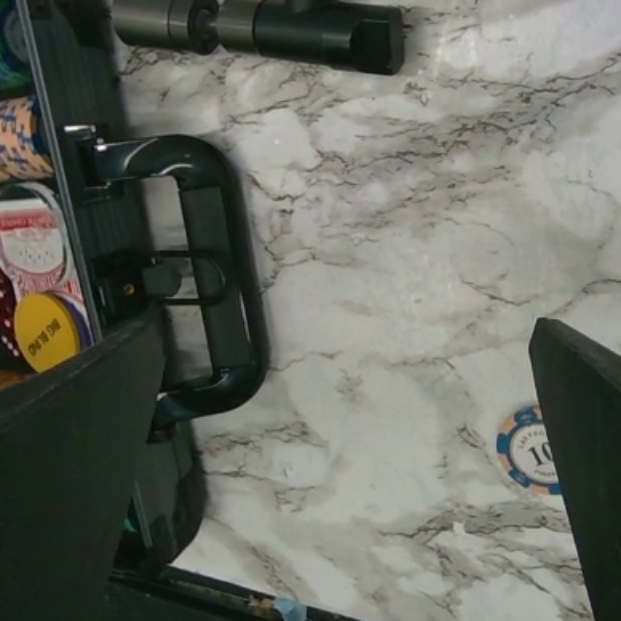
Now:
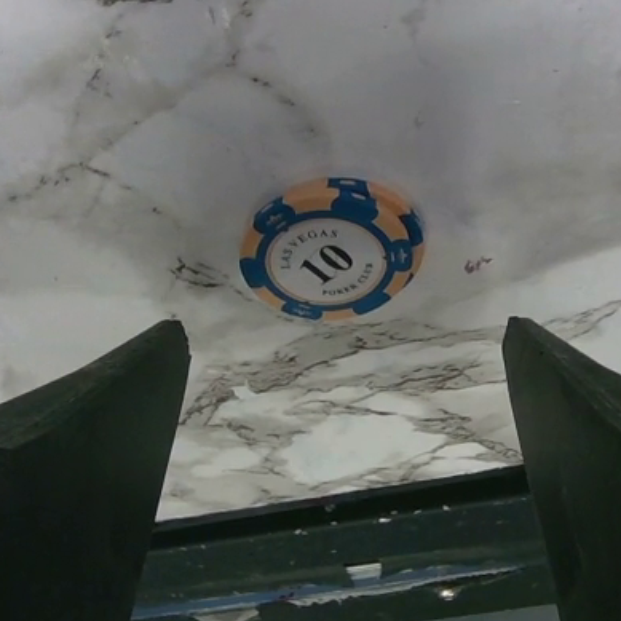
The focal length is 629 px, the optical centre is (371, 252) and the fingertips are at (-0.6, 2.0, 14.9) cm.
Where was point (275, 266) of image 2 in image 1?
[516, 444]
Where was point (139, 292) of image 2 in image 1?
[435, 435]
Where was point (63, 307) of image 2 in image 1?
[392, 428]
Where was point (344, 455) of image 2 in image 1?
[502, 616]
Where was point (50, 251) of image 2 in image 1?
[405, 395]
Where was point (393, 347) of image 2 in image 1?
[563, 533]
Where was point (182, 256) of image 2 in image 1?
[467, 423]
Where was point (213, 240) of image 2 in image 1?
[486, 420]
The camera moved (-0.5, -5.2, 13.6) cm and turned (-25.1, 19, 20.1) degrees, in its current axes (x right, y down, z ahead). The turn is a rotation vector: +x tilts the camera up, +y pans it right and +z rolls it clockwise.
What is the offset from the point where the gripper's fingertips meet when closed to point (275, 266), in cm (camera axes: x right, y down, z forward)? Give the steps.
Match in image 1: (516, 444)
Lens distortion: small
With the camera's turn undone = (516, 444) rotated by (25.1, -19, -20.1) degrees = (311, 142)
Disparity in y = 142 - 266 = -124 px
Pixels from centre = 142 - 252 = -110 px
Depth = (focal length × move down - pixels from centre × move ahead) / disparity = (629 × (-5.2) - (-110) × 13.6) / (-124) = (-3270.8 - (-1496)) / (-124) = -1774.8 / (-124) = 14.3 cm
Right of the camera = (x - centre x) × depth / focal length = (275 - 371) × 14.3 / 629 = -2.2 cm
Down from the camera = (y - centre y) × depth / focal length = (266 - 252) × 14.3 / 629 = 0.3 cm
Offset = (right, down, depth) - fingertips = (-2.2, 0.3, 14.3) - (-0.6, 2.0, 14.9) = (-1.6, -1.7, -0.6) cm
Between the fingers? maybe
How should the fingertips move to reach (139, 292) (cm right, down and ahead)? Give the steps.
Match in image 1: (435, 435)
Lens distortion: small
With the camera's turn undone = (435, 435) rotated by (25.1, -19, -20.1) degrees = (236, 162)
Disparity in y = 162 - 292 = -130 px
Pixels from centre = 162 - 252 = -90 px
Depth = (focal length × move down - pixels from centre × move ahead) / disparity = (629 × (-5.2) - (-90) × 13.6) / (-130) = (-3270.8 - (-1224)) / (-130) = -2046.8 / (-130) = 15.7 cm
Right of the camera = (x - centre x) × depth / focal length = (139 - 371) × 15.7 / 629 = -5.8 cm
Down from the camera = (y - centre y) × depth / focal length = (292 - 252) × 15.7 / 629 = 1.0 cm
Offset = (right, down, depth) - fingertips = (-5.8, 1.0, 15.7) - (-0.6, 2.0, 14.9) = (-5.2, -1.0, 0.8) cm
Between the fingers? no
